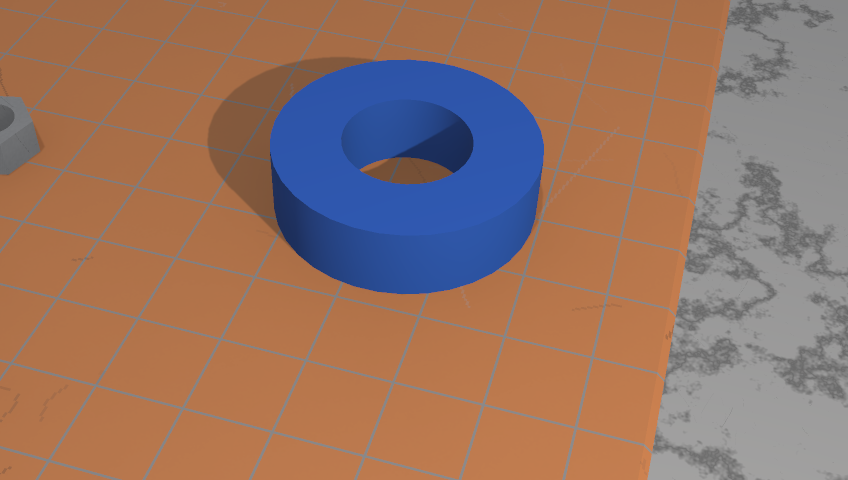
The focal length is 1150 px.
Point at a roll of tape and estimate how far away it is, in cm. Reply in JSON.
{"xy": [406, 219], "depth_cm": 25.8}
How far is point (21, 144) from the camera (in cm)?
29.2
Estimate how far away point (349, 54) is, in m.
0.335
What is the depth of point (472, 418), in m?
0.243
